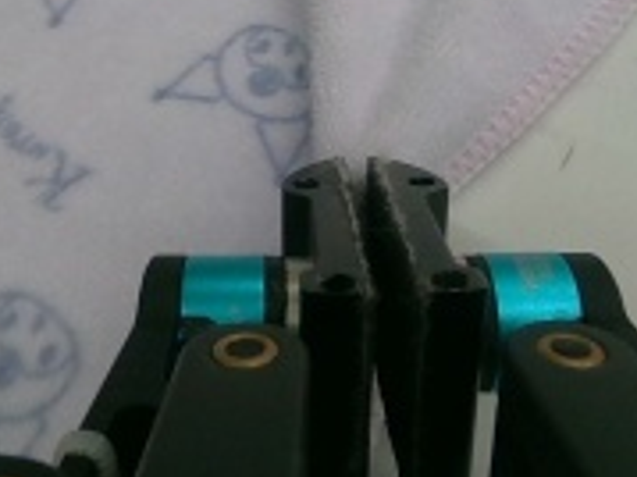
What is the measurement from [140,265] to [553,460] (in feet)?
0.278

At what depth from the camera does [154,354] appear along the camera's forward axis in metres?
0.081

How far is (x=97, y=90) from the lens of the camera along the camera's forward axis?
158 millimetres

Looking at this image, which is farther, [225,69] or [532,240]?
[225,69]

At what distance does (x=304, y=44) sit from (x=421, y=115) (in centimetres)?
3.2

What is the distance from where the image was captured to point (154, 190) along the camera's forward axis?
143mm

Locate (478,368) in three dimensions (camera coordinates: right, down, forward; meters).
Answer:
(0.017, 0.014, 0.083)

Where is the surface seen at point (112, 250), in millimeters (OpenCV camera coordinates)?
(-36, 2, 134)

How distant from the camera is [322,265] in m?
0.087

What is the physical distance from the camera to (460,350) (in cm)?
8.2

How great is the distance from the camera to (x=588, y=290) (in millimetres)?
86

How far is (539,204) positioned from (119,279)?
7.2 cm

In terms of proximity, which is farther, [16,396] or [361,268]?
[16,396]

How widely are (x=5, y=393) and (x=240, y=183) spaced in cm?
5.4

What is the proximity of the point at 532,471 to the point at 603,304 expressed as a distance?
24mm

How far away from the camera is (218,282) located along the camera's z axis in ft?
0.294

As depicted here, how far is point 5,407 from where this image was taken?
117mm

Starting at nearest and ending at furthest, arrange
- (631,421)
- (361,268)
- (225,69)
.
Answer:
(631,421), (361,268), (225,69)

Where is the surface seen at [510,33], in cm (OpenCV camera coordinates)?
(3.8, -4.1, 15.5)

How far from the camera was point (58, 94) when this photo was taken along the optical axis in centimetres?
15.8

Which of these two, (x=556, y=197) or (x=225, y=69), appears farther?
(x=225, y=69)

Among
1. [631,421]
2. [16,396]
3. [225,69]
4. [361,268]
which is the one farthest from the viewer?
[225,69]
